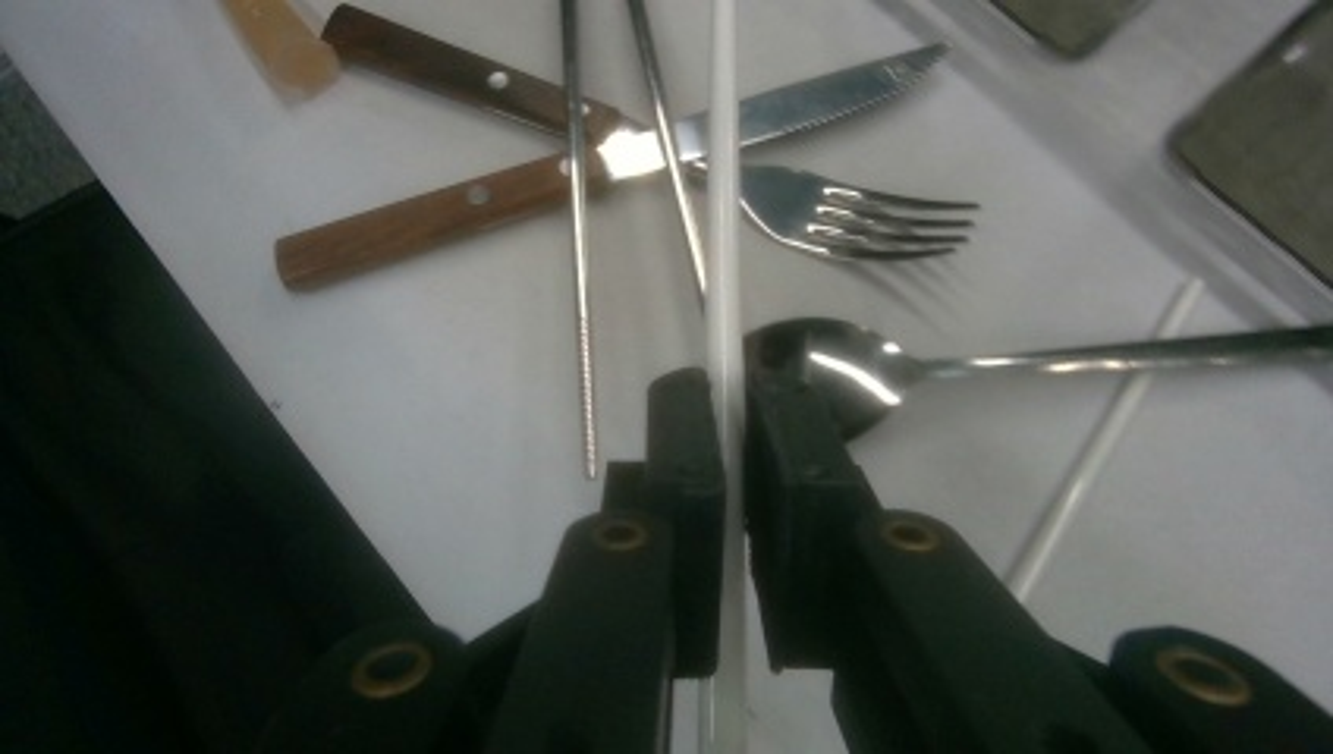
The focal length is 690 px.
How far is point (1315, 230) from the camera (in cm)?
18.2
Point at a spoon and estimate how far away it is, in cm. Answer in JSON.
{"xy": [853, 366], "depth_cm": 18.0}
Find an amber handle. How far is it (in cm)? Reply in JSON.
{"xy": [394, 230], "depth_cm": 19.3}
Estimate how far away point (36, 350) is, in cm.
27.4
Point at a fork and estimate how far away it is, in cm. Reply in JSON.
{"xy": [840, 221], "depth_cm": 19.6}
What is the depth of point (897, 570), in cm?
6.5
